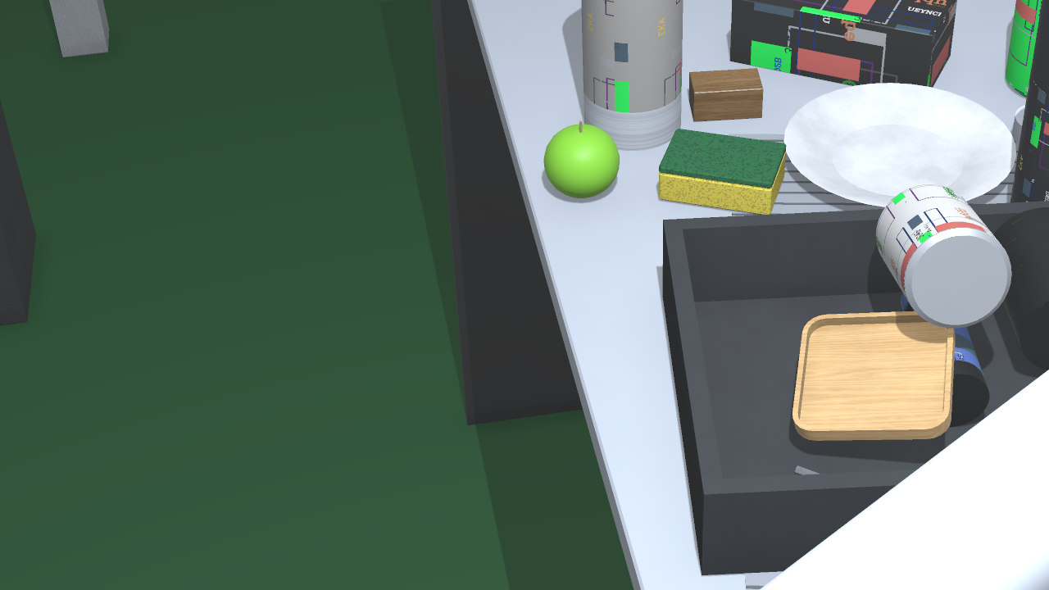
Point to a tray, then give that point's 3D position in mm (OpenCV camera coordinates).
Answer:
(874,378), at (248, 59, 1245)

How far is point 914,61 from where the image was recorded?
5.231 feet

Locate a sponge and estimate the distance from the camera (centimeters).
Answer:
(722, 171), 147.4 centimeters

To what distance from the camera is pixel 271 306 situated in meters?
2.938

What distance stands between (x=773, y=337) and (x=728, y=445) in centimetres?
12.7

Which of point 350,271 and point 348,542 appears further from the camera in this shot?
point 350,271

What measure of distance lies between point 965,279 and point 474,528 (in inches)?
55.09

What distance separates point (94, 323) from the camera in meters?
2.922

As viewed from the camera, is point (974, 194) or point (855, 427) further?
point (974, 194)

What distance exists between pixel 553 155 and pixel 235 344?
1.477 m

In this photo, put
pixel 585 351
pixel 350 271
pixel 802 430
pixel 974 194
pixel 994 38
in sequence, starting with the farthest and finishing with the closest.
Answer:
pixel 350 271, pixel 994 38, pixel 974 194, pixel 585 351, pixel 802 430

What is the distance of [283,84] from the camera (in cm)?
349.7

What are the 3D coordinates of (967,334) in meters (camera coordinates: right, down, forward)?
(0.323, 0.029, 1.280)

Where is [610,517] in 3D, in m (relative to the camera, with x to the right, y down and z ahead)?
(0.124, 0.319, 2.519)

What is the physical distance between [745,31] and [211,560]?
1.226 metres

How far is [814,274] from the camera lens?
54.10 inches

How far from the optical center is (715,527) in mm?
1138

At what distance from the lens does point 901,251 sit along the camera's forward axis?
123.4 cm

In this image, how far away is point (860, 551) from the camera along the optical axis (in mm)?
612
